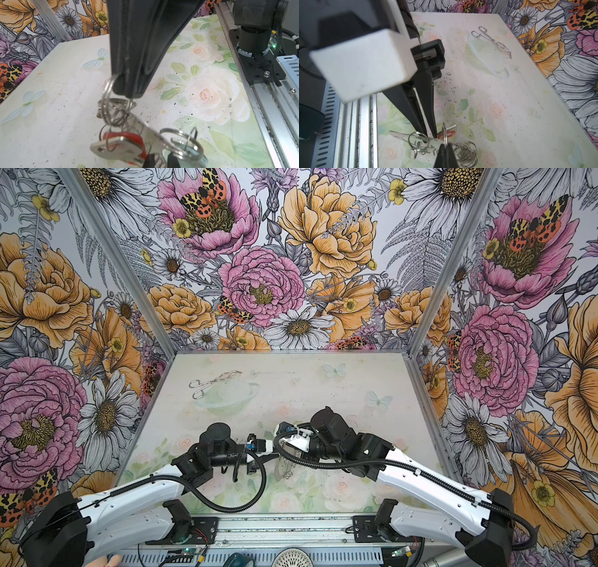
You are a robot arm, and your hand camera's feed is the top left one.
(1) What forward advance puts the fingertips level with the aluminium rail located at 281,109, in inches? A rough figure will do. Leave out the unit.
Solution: 6
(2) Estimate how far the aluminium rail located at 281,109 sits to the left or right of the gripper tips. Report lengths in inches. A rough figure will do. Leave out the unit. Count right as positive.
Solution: 9
